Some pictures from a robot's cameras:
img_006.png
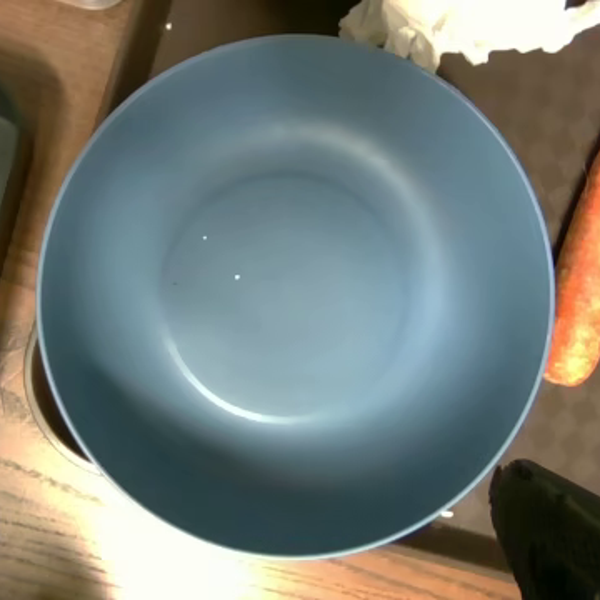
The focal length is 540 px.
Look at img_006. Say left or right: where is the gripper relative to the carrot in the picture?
left
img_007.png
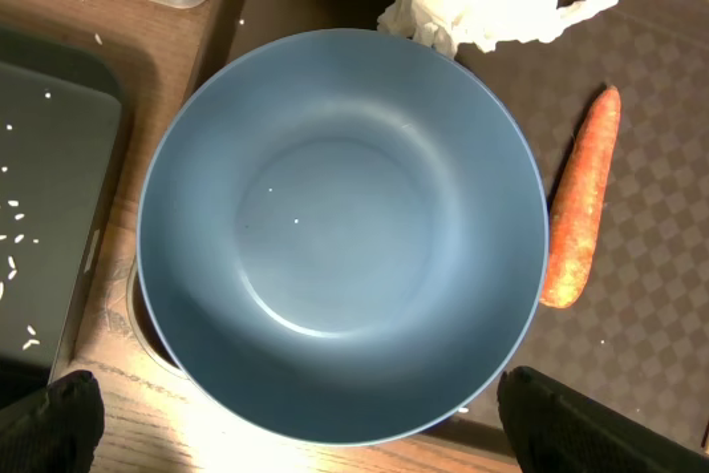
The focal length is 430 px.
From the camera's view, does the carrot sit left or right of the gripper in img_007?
right
